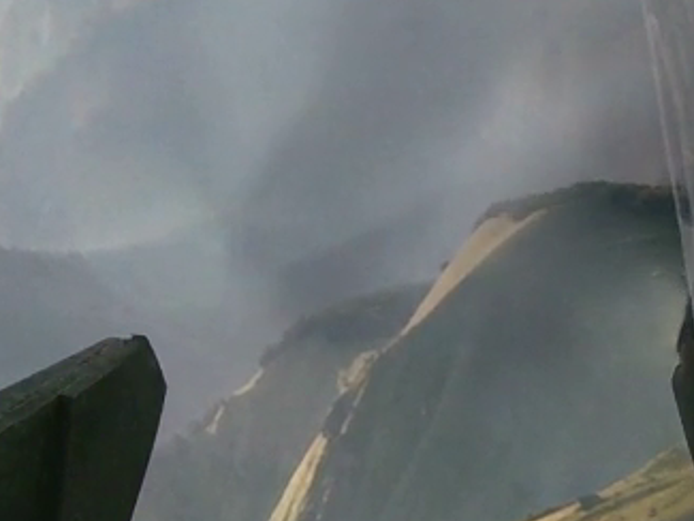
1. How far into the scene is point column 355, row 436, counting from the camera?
190 millimetres
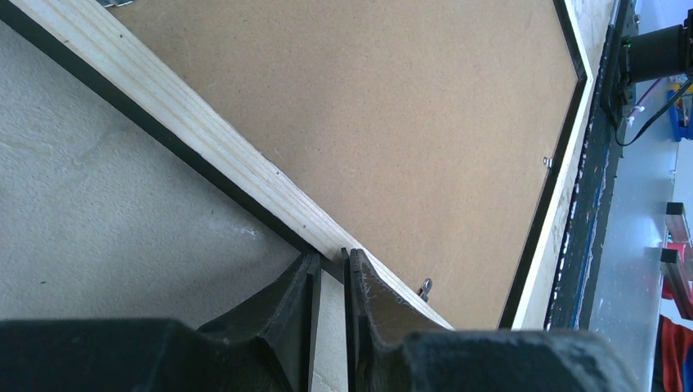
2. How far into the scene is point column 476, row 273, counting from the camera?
244 millimetres
